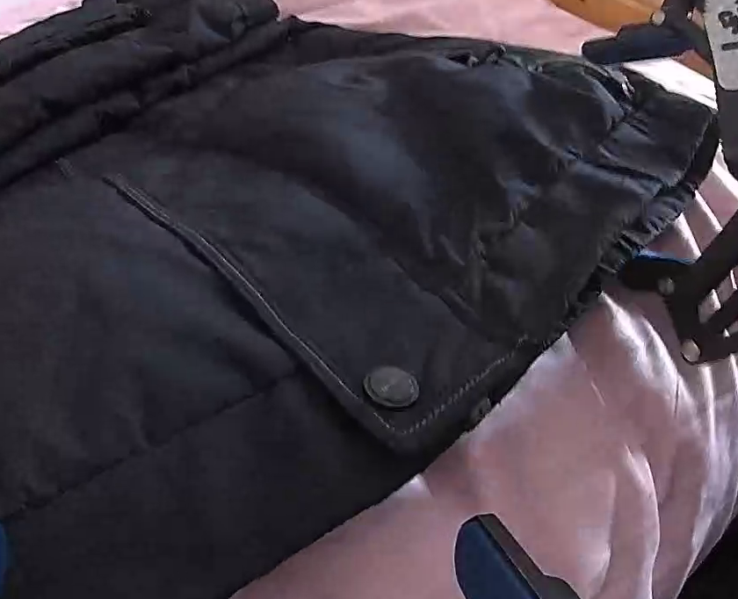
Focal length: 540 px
pink bedding position in the image: <548, 500>
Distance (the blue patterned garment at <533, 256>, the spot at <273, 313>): Not found.
the spot at <84, 332> camera depth: 12 centimetres.
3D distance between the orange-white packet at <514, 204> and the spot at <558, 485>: No orange-white packet in view.
